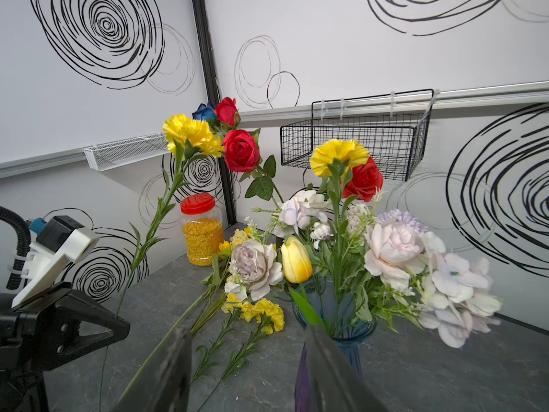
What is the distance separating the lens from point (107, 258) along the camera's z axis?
0.666 meters

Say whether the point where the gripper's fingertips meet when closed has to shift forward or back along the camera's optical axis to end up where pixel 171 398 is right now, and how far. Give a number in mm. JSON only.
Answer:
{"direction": "back", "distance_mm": 29}

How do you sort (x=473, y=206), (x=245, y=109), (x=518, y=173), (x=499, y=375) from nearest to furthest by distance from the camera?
1. (x=499, y=375)
2. (x=518, y=173)
3. (x=473, y=206)
4. (x=245, y=109)

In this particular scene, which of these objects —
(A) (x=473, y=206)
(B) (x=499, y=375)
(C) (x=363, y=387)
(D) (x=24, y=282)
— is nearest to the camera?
(C) (x=363, y=387)

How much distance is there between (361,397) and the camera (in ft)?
0.205

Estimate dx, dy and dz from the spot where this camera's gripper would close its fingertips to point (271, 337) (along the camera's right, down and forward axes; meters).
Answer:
(0.001, 0.218, 0.414)

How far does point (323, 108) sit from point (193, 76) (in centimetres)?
49.6

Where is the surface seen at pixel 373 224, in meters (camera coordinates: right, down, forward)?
(0.111, 0.019, 0.280)

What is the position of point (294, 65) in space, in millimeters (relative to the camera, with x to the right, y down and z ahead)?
(52, -374, 662)

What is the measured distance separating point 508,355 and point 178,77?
1.042m

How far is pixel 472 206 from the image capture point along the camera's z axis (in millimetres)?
548

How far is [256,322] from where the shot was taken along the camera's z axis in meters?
0.541

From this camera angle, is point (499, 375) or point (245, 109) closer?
point (499, 375)

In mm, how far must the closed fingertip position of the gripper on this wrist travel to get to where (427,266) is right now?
207

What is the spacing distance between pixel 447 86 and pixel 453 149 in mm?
121

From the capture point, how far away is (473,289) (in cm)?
21.9

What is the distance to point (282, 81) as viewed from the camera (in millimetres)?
703

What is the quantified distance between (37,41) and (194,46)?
0.443 meters

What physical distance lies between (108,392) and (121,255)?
1.276ft

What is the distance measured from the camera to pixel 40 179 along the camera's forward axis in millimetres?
509

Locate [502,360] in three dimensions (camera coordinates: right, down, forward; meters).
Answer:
(0.405, 0.258, 0.466)

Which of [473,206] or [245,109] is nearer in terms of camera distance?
[473,206]

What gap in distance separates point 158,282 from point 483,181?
0.845m

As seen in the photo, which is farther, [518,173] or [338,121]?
[338,121]

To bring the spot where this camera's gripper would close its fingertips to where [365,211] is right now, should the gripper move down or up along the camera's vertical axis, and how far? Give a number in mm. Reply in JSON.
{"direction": "up", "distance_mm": 43}

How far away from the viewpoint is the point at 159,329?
1.743ft

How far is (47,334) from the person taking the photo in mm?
209
